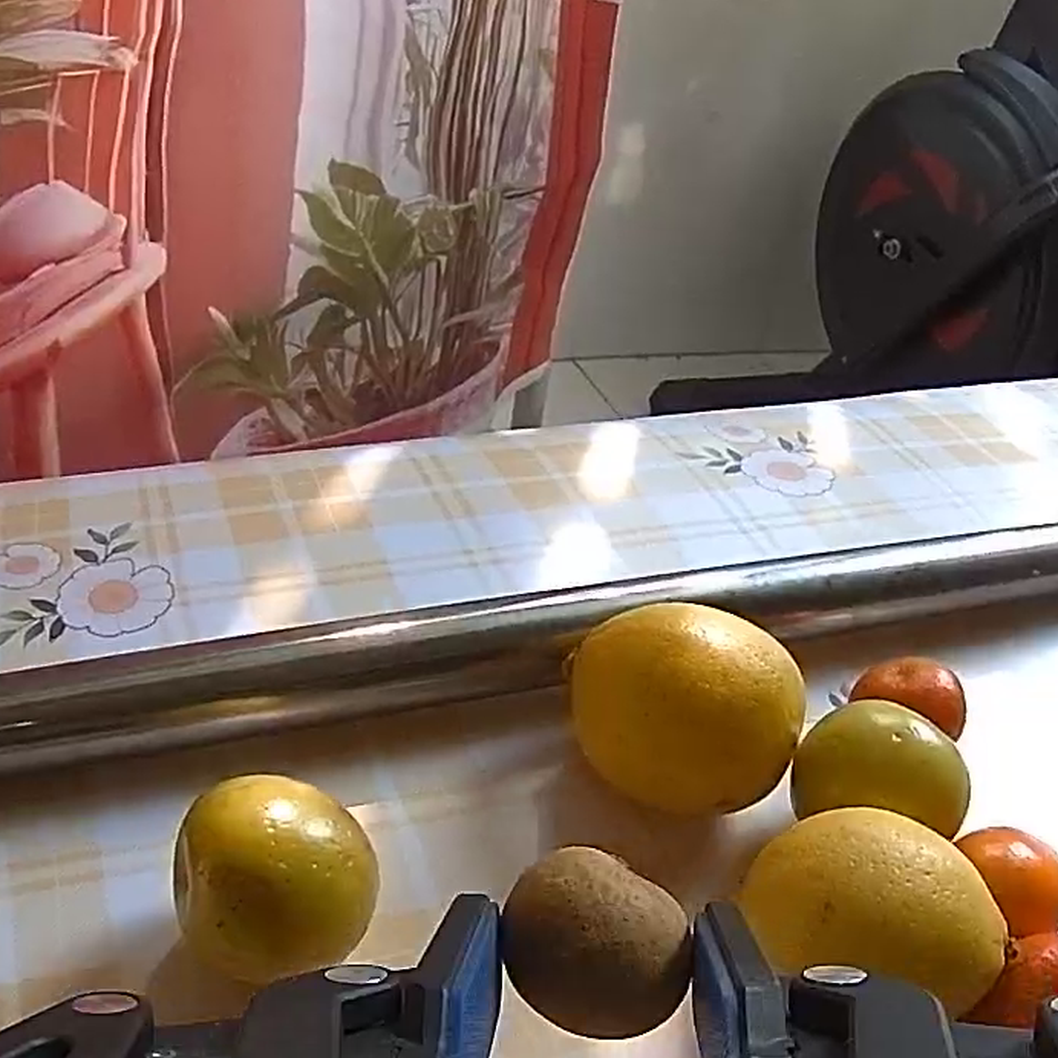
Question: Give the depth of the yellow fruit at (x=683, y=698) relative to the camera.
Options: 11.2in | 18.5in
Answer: 11.2in

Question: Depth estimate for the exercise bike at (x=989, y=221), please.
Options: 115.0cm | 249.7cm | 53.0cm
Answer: 115.0cm

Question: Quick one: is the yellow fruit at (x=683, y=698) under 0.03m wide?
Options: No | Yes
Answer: No

